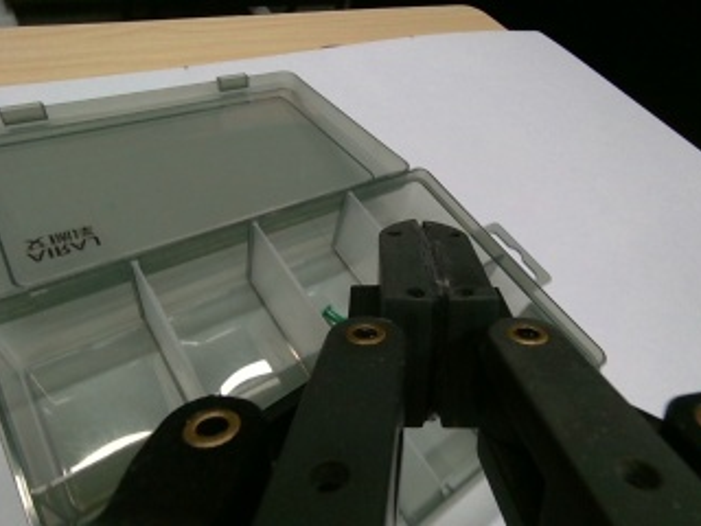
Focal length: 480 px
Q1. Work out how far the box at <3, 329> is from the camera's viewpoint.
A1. about 169 millimeters

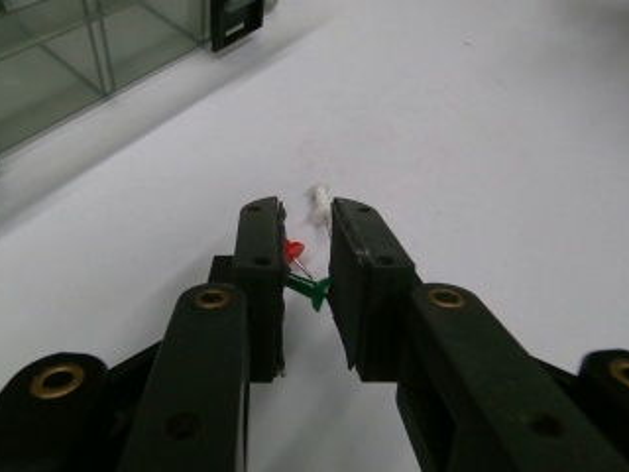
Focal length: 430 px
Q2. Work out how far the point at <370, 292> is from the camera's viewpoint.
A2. about 78 millimeters

